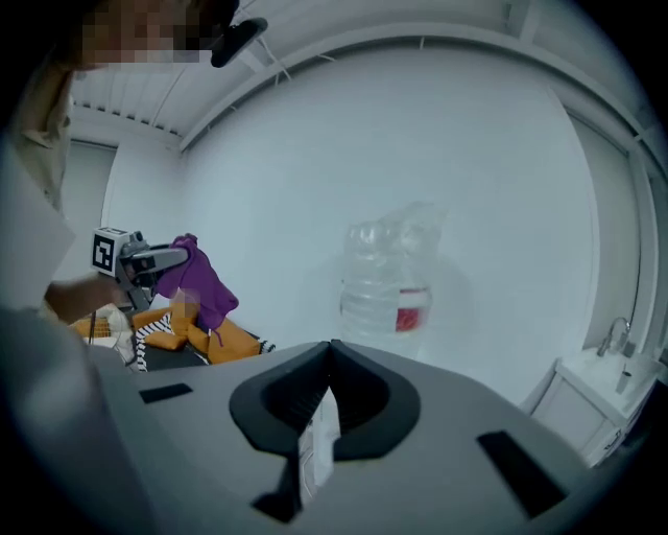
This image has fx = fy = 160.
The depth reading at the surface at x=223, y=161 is 1155 millimetres.
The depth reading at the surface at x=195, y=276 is 222 millimetres.
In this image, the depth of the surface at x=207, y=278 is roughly 235 millimetres.
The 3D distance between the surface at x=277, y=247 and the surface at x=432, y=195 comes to 837 millimetres.
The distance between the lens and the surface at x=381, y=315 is 363 millimetres.
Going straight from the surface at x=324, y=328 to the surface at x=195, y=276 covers 665 millimetres.
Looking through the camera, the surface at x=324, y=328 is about 778 millimetres away.
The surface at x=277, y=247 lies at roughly 878 millimetres from the camera.
